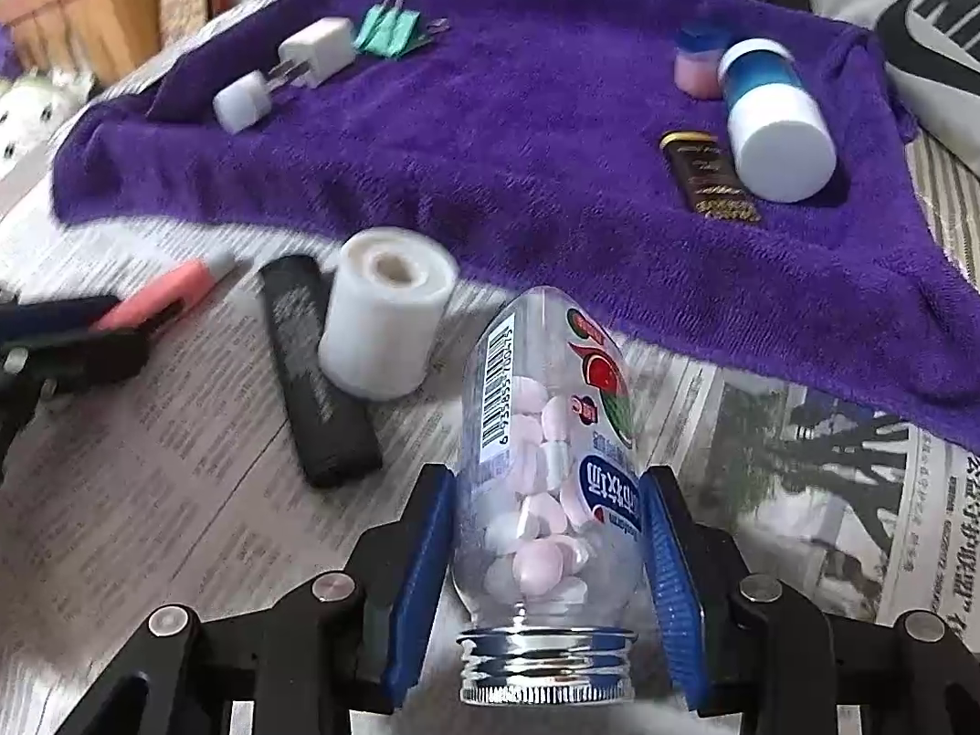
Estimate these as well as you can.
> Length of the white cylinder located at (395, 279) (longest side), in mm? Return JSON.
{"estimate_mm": 42}
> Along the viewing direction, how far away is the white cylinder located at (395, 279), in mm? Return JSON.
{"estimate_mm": 131}
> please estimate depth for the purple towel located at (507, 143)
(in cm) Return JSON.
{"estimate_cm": 20.6}
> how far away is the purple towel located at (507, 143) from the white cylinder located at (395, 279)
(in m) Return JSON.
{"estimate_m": 0.099}
